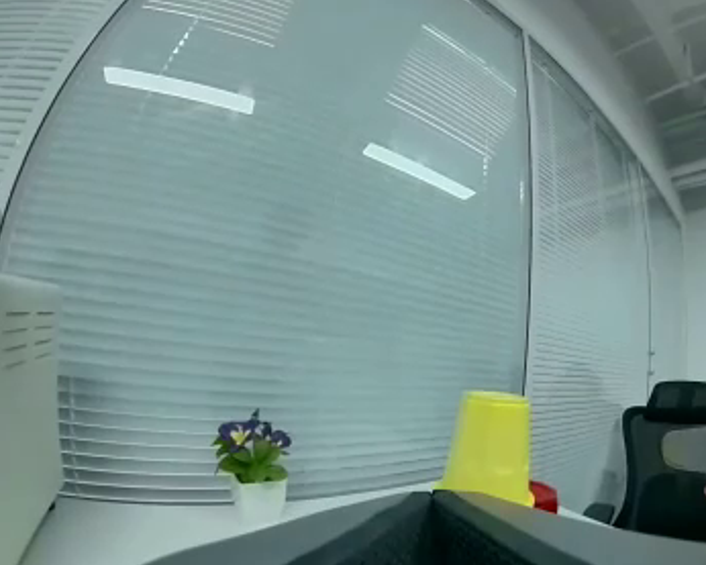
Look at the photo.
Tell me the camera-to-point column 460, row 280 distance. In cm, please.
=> 65.3 cm.
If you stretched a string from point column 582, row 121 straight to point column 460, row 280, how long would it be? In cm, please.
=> 112.4 cm.
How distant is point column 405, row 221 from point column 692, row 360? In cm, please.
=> 255.4 cm.
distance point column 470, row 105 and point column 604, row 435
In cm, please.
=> 124.5 cm.
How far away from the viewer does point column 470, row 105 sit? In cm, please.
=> 76.0 cm.
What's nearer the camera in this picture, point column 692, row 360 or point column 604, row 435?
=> Point column 604, row 435.
